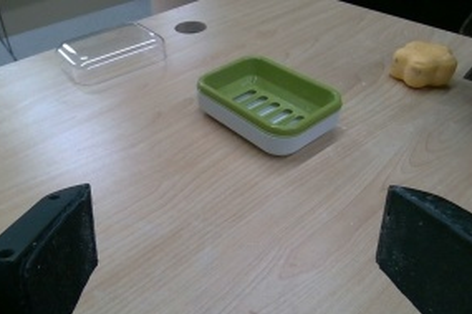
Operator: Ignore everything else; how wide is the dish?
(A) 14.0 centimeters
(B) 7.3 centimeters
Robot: A
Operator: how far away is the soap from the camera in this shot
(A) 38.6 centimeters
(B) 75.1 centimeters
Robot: A
